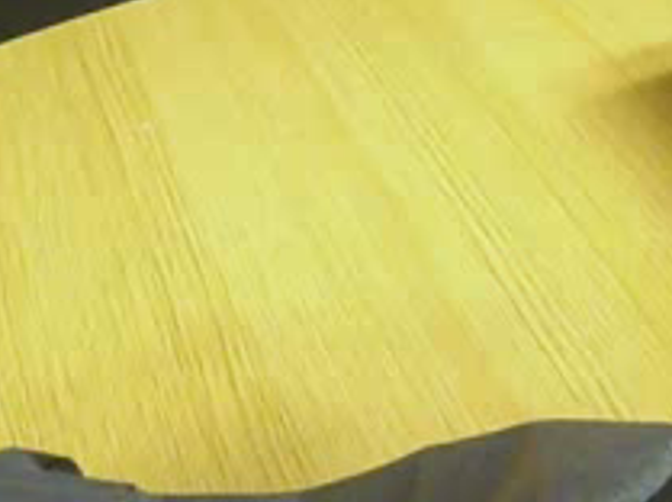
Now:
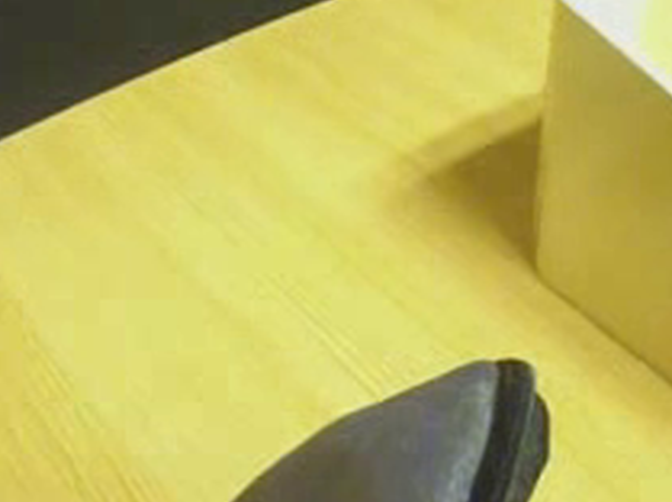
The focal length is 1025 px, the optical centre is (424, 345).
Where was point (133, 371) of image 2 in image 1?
[267, 239]
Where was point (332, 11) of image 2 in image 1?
out of view
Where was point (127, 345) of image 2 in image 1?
[269, 212]
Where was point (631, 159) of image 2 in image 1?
out of view
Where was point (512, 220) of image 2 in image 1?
out of view
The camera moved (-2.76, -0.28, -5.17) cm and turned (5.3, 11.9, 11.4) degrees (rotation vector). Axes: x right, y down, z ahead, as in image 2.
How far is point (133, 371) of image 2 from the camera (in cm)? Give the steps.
Same point in image 1: (267, 239)
Lens distortion: too large to triangulate
Depth by eye ≈ 49.5 cm
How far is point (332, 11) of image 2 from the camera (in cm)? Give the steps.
Same point in image 1: out of view, so can't triangulate
Depth by eye ≈ 71.9 cm
